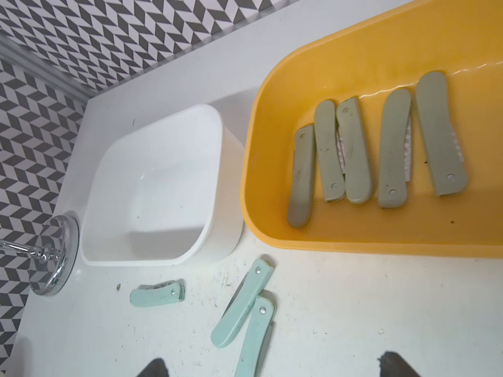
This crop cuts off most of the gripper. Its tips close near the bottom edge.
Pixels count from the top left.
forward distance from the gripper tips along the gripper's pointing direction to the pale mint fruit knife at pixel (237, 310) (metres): 0.137
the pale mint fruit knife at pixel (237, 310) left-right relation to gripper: left
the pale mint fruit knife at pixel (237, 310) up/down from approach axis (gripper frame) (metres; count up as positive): -0.113
